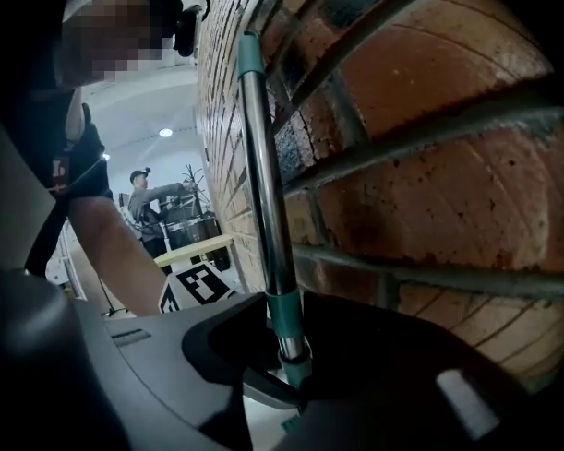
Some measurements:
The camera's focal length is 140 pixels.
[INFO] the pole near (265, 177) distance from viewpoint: 8 centimeters.
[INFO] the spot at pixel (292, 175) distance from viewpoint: 12 centimeters.
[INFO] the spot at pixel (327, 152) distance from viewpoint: 8 centimeters.
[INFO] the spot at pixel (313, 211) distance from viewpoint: 11 centimeters.
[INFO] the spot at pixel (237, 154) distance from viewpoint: 25 centimeters.
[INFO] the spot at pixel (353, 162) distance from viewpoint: 7 centimeters.
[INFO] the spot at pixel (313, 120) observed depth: 8 centimeters.
